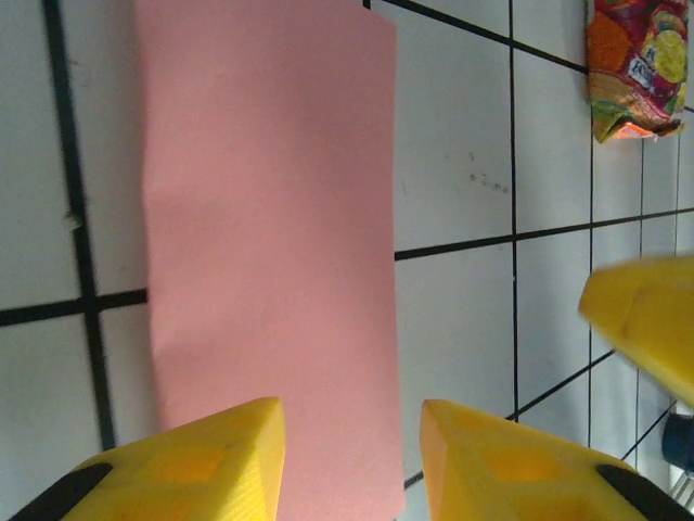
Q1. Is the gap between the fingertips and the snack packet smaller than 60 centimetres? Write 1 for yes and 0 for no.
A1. 1

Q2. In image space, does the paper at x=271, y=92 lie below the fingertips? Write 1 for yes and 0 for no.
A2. 0.

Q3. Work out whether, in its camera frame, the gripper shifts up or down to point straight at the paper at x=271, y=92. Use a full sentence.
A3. To line up on the paper, the camera view shows the gripper should go up.

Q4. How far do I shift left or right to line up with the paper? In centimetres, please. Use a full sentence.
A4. The lateral move that lines the hand up with the paper is 2.5 centimetres left.

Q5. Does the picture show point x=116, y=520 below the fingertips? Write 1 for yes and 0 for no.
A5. 1.

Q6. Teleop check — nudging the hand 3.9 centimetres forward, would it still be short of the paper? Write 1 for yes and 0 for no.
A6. 1

